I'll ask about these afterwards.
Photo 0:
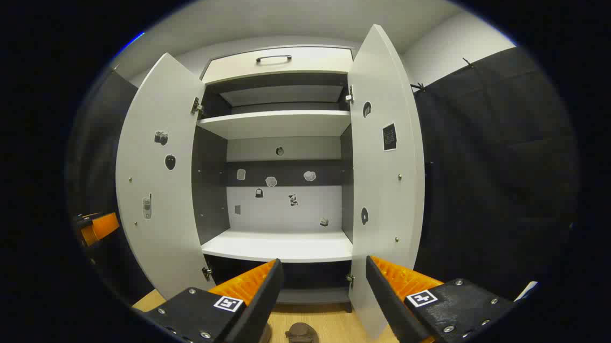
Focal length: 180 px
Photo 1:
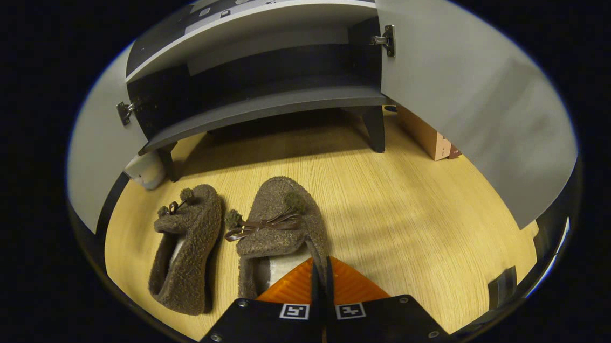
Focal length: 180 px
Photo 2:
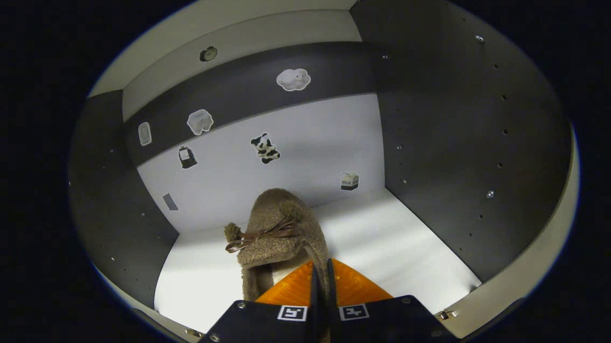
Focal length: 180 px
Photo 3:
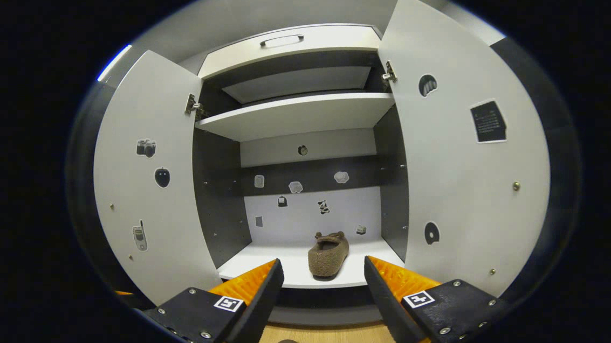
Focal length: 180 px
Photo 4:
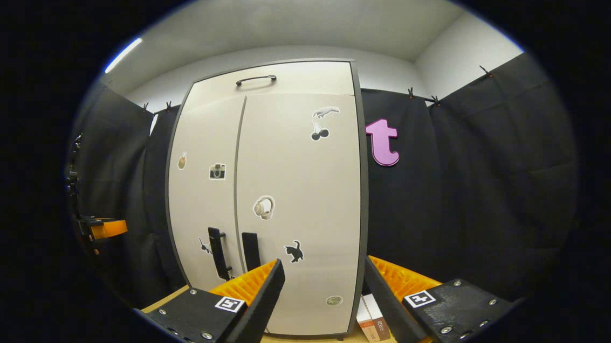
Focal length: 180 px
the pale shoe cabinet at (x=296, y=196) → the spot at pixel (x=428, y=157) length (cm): 94.4
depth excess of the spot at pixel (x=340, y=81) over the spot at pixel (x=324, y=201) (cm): 6.7
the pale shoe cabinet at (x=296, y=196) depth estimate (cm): 36.9
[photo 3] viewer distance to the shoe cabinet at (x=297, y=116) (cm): 45.4
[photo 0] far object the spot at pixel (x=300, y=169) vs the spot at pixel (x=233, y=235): spot at pixel (x=300, y=169)
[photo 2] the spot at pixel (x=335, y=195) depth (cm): 34.6
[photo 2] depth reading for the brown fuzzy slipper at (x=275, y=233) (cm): 13.8
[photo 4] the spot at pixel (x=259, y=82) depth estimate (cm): 45.2
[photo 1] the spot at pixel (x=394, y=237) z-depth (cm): 19.0
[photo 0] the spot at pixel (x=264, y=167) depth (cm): 76.3
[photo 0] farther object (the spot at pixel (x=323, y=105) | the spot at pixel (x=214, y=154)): spot at pixel (x=323, y=105)
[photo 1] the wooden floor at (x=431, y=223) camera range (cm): 18.9
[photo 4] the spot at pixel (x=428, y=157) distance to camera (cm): 87.1
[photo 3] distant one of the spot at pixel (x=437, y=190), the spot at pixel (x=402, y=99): spot at pixel (x=402, y=99)
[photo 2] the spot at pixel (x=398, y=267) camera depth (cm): 16.6
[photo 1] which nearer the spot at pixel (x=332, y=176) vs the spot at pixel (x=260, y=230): spot at pixel (x=260, y=230)
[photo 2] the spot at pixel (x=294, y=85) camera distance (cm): 24.8
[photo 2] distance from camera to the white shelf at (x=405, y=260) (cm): 17.2
